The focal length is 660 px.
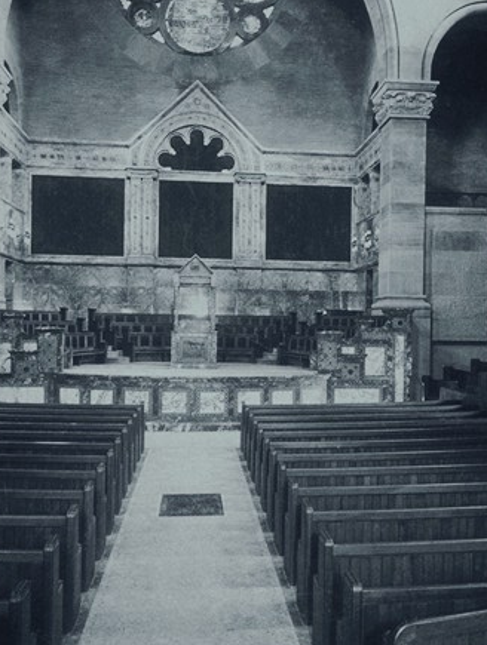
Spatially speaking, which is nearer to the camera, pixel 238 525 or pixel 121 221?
pixel 238 525

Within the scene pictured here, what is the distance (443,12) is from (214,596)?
12.2 metres

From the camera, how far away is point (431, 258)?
1309 centimetres

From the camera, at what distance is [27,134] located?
15.8m

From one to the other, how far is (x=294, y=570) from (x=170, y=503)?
2.10m

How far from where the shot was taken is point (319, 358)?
33.5ft

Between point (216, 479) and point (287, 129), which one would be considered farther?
point (287, 129)

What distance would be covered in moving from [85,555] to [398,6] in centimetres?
1202

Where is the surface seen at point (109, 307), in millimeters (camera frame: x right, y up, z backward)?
(-3255, 378, -16122)

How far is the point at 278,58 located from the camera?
1661cm

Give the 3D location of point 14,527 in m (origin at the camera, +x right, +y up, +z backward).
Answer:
(-1.07, -0.95, -3.19)

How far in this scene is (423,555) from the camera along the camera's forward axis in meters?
2.94

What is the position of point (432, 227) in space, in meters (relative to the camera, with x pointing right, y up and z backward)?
(3.77, 1.90, -13.09)

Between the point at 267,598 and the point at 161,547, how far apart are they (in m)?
1.06

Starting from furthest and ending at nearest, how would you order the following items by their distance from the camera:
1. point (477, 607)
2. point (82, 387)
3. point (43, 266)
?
1. point (43, 266)
2. point (82, 387)
3. point (477, 607)

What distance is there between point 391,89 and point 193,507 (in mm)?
9624

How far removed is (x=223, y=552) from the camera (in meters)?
4.74

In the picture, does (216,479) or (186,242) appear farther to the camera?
(186,242)

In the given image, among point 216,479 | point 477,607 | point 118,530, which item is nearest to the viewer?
point 477,607

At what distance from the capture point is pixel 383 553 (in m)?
2.93

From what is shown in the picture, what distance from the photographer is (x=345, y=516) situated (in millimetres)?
3345

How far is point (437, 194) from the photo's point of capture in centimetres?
1614

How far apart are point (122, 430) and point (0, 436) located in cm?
100
